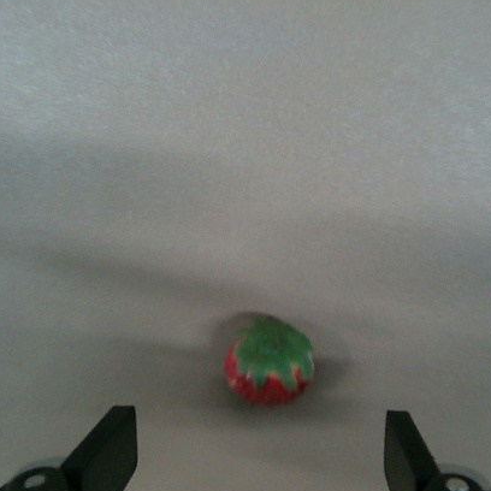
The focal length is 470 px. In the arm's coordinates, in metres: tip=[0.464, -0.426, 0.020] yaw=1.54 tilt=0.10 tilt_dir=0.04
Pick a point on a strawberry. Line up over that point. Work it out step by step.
Strawberry: pixel (268, 361)
Going straight down, the gripper lands at: (264, 407)
Error right in the image ≈ 0.003 m
Error up in the image ≈ 0.026 m
Image right, in the arm's axes = (cos(yaw), sin(yaw)) = (cos(1.54), sin(1.54)) = (0.031, 1.000)
Image up, in the arm's axes = (-sin(yaw), cos(yaw)) = (-1.000, 0.031)
Move = error right · image right + error up · image up = 0.003 · (0.031, 1.000) + 0.026 · (-1.000, 0.031) = (-0.026, 0.004) m
Target = tip + move = (0.464, -0.426) + (-0.026, 0.004) = (0.438, -0.422) m
Distance to move = √((-0.026)² + 0.004²) = 0.026 m
Lined up before moving (within 0.02 m)? 0.026 ≥ 0.02, so no
